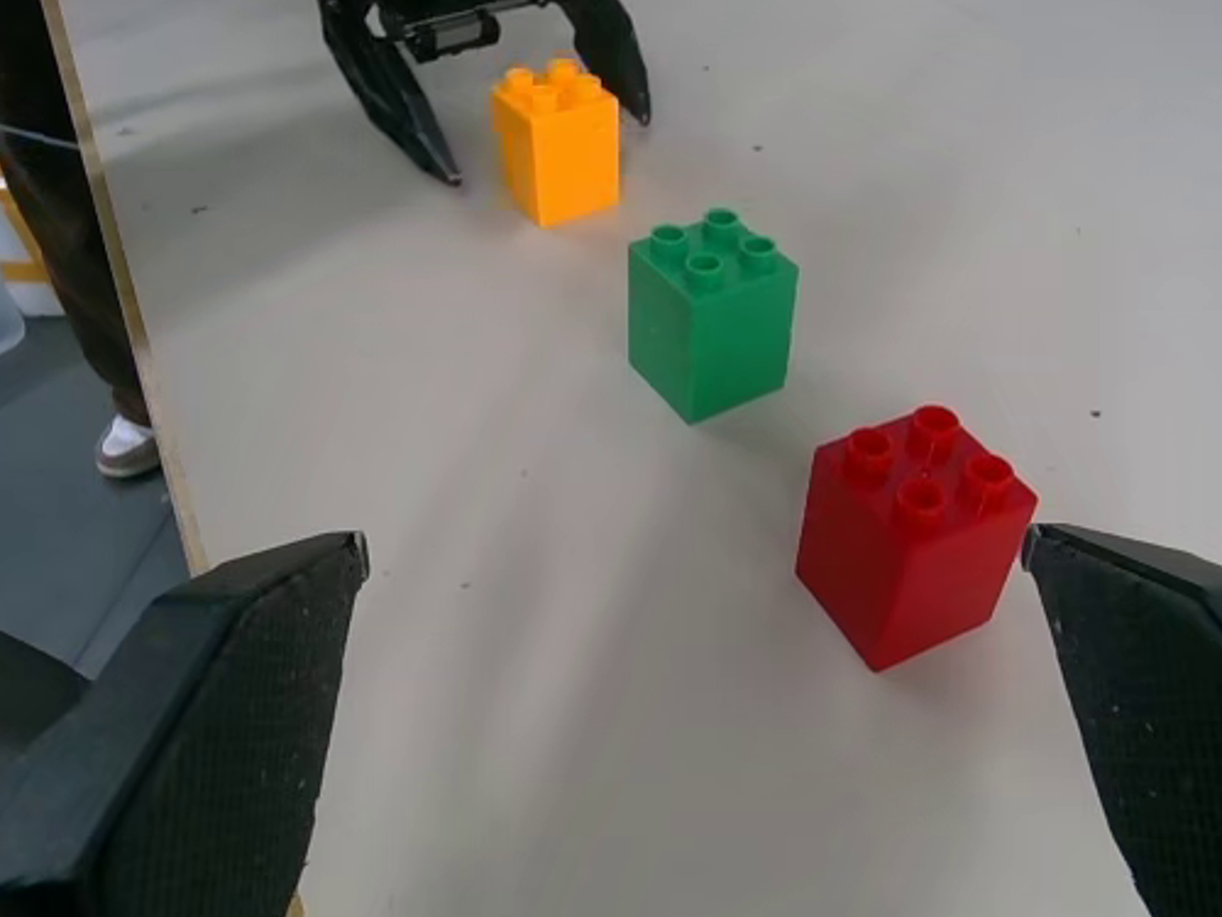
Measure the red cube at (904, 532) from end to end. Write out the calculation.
Real size ≈ 4.8 cm
Edge pixels: (816, 602), (1001, 457)
Apparent size = √((1001 − 816)² + (602 − 457)²) = 235 px
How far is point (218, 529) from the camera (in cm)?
21.9
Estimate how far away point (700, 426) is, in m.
0.246
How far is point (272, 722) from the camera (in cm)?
7.8
